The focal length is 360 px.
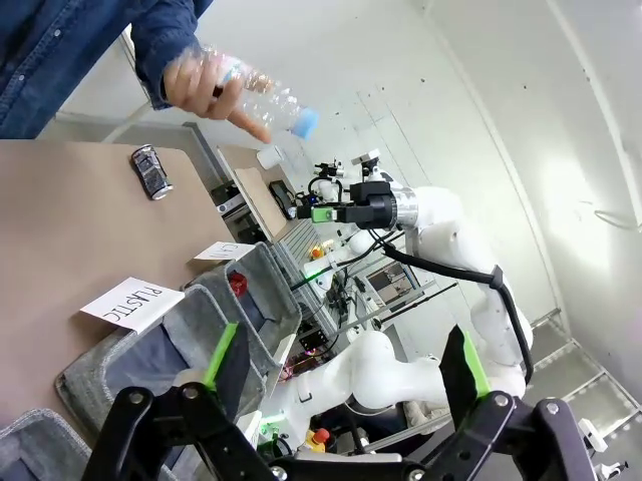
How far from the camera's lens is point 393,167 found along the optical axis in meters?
3.267

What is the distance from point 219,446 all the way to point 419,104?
3457mm

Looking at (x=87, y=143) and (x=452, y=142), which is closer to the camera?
(x=87, y=143)

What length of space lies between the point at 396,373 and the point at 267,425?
355 mm

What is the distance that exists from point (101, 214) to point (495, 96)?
123.97 inches

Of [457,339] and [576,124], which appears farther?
[576,124]

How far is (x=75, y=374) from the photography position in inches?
12.66

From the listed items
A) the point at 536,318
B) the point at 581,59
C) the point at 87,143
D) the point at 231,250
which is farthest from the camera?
the point at 536,318

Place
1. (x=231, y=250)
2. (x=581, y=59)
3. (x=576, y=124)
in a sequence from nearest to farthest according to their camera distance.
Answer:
(x=231, y=250) < (x=581, y=59) < (x=576, y=124)

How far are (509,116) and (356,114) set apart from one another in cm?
138.5

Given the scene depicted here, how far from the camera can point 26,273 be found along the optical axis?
354 mm

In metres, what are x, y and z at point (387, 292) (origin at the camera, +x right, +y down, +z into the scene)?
(0.554, 0.382, 2.980)

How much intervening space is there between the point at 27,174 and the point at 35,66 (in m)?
0.163

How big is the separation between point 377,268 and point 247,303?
2.214 m

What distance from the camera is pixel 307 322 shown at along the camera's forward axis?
2.080 m

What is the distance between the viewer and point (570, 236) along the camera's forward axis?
2.616 meters

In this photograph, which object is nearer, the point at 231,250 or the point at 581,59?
the point at 231,250

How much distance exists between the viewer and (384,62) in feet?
10.056

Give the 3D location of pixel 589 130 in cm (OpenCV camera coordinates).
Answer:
(169.8, -73.2, 177.5)

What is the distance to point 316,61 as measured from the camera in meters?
3.125

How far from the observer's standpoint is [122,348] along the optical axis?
350 millimetres

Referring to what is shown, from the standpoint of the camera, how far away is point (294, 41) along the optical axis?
9.748ft

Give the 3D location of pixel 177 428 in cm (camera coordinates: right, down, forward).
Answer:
(-4.2, 5.3, 9.2)
